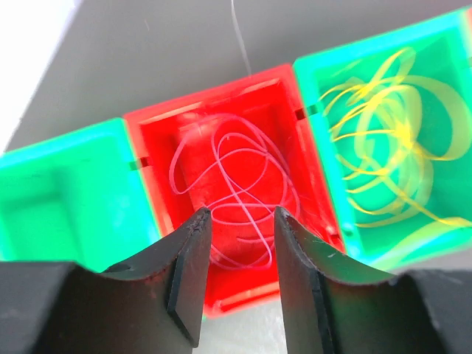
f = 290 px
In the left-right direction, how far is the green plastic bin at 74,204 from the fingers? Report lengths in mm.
164 mm to the left, approximately.
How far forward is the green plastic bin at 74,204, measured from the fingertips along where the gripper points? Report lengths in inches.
About 3.0 in, forward only.
